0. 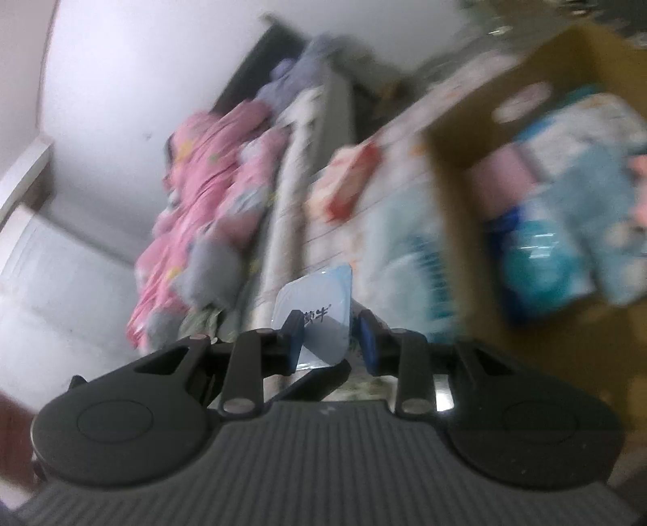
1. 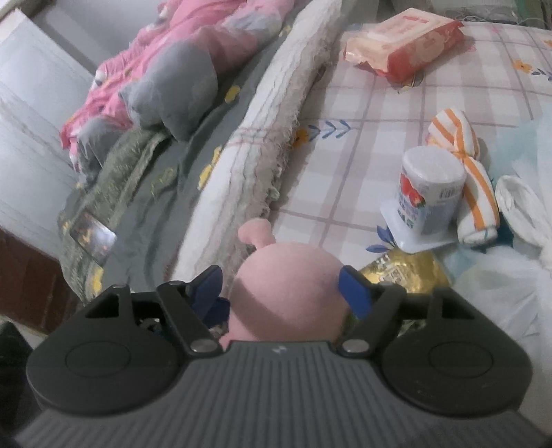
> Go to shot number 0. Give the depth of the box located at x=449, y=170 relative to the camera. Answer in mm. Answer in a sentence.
From the lens, the box located at x=449, y=170 is about 351 mm away.
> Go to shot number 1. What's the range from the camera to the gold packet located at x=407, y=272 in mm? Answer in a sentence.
By my estimate, the gold packet located at x=407, y=272 is 184 mm from the camera.
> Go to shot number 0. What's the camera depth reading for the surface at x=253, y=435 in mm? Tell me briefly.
The depth of the surface at x=253, y=435 is 49 mm.
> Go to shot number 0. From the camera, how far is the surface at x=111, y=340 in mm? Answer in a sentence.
The surface at x=111, y=340 has a depth from the camera of 2117 mm.
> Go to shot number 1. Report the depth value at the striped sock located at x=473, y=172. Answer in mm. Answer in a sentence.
The scene depth at the striped sock located at x=473, y=172 is 165 mm.
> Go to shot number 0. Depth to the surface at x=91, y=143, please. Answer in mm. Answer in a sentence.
From where the picture was taken, the surface at x=91, y=143 is about 2102 mm away.
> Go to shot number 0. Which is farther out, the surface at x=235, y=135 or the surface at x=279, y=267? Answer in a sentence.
When the surface at x=235, y=135 and the surface at x=279, y=267 are compared by camera distance, the farther is the surface at x=235, y=135.
